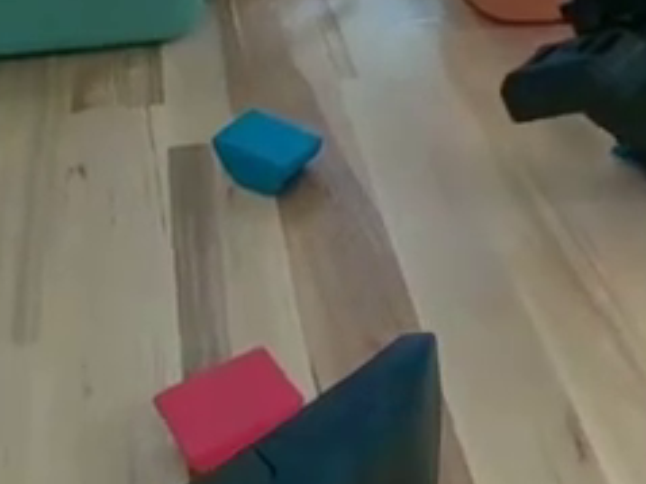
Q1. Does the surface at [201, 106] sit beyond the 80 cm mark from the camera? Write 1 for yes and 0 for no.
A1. 0

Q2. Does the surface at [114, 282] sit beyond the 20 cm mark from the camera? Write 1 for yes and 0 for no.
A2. 1

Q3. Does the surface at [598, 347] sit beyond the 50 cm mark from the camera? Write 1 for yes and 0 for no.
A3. 0

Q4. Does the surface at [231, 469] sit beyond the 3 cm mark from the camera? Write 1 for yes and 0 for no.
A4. 1

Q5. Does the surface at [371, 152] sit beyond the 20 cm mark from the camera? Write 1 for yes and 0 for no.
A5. 1

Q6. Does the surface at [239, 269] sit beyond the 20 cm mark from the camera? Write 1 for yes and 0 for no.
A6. 1

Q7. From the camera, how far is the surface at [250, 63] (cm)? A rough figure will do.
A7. The distance from the camera to the surface at [250, 63] comes out to 50 cm.

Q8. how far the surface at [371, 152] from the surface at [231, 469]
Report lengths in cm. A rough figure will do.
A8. The distance from the surface at [371, 152] to the surface at [231, 469] is 36 cm.

